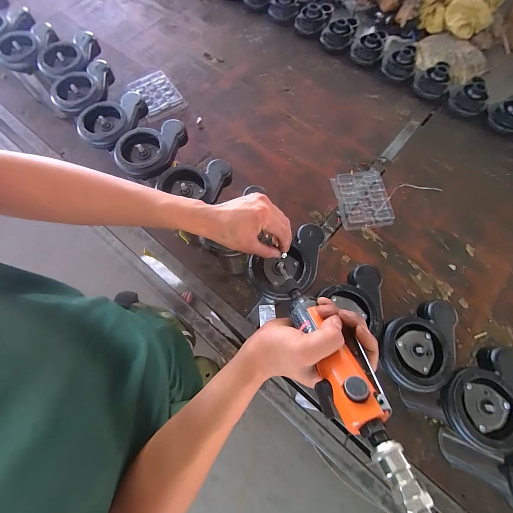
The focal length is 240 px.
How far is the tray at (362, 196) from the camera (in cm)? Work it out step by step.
Endpoints: (355, 172), (370, 228)
True size ≈ 16.6 cm
Size in the image = √((370 - 355)² + (228 - 172)²) = 58 px
Distance from the camera = focal length · true size / size in the image = 240 · 16.6 / 58 = 68.7 cm
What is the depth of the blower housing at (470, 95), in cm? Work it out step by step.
Endpoints: (448, 98), (488, 98)
True size ≈ 13.3 cm
Size in the image = 488 - 448 = 40 px
Distance from the camera = focal length · true size / size in the image = 240 · 13.3 / 40 = 79.8 cm
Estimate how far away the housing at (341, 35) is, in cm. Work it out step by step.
Endpoints: (320, 34), (355, 34)
True size ≈ 12.9 cm
Size in the image = 355 - 320 = 35 px
Distance from the camera = focal length · true size / size in the image = 240 · 12.9 / 35 = 88.5 cm
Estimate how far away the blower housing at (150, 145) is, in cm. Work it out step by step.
Endpoints: (114, 158), (188, 139)
True size ≈ 17.0 cm
Size in the image = √((188 - 114)² + (158 - 139)²) = 76 px
Distance from the camera = focal length · true size / size in the image = 240 · 17.0 / 76 = 53.7 cm
